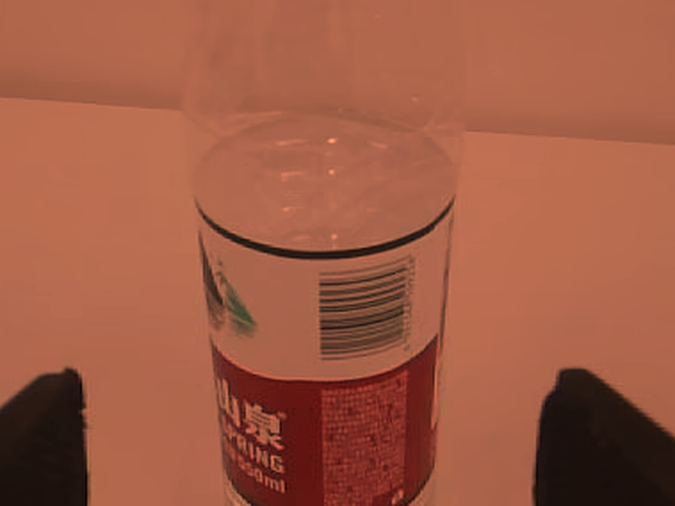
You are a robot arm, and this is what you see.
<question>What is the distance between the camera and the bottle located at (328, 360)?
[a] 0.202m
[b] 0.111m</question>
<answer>a</answer>
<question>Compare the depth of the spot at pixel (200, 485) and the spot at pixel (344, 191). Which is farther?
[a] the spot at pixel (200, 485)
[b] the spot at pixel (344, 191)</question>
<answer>a</answer>
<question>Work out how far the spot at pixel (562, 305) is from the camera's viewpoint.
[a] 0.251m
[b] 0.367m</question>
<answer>b</answer>
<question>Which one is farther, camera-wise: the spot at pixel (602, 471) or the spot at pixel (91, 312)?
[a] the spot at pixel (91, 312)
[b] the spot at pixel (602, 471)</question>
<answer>a</answer>
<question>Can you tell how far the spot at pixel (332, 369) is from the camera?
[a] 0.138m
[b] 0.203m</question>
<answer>b</answer>
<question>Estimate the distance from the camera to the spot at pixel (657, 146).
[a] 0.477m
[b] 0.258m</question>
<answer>a</answer>
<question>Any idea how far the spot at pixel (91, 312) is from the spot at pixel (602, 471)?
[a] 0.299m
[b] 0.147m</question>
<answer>a</answer>
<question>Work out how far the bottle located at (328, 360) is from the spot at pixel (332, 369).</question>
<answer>0.003m</answer>
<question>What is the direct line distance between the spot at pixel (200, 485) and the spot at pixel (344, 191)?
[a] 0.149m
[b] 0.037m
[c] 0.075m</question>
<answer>a</answer>
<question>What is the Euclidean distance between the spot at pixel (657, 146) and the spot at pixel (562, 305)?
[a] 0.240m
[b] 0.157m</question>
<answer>b</answer>
